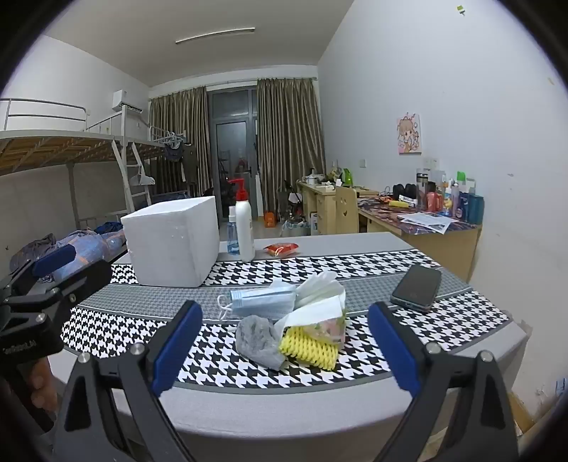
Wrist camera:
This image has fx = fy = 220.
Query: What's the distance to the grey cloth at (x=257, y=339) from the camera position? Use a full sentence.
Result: From where the picture was taken, the grey cloth at (x=257, y=339) is about 24.3 cm away.
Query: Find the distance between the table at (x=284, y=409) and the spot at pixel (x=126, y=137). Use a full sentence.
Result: The actual distance between the table at (x=284, y=409) and the spot at pixel (x=126, y=137) is close to 243.4 cm.
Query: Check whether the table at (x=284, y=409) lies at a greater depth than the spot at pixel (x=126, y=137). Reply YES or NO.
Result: NO
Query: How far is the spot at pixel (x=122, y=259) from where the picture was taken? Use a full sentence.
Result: The spot at pixel (x=122, y=259) has a depth from the camera of 56.8 cm.
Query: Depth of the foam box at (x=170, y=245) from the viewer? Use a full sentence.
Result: The range from the camera to the foam box at (x=170, y=245) is 38.0 cm.
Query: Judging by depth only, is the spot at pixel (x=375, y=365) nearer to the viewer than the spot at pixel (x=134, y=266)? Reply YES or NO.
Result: YES
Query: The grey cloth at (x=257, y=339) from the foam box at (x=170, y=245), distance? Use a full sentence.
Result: The direct distance between the grey cloth at (x=257, y=339) and the foam box at (x=170, y=245) works out to 25.6 cm.
